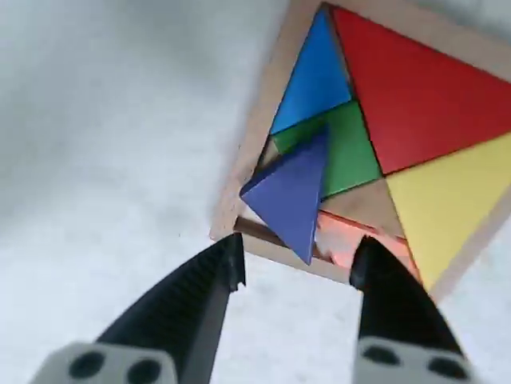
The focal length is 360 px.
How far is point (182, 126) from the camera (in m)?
0.164
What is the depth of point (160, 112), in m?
0.161
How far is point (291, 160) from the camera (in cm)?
16.2
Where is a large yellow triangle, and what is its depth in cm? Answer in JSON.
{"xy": [447, 199], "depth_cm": 17.6}
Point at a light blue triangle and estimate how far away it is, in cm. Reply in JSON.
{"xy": [316, 81], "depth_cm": 15.2}
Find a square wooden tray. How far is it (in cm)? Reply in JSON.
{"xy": [260, 127], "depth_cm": 16.2}
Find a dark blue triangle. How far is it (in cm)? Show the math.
Location: (292, 196)
Opposite edges: (247, 183), (320, 195)
Apparent size = sqrt((320 - 247)**2 + (195 - 183)**2) = 74 px
Actual size ~ 3.5 cm
Depth = focal length * actual size / apparent size = 360 * 3.5 / 74 = 17.0 cm
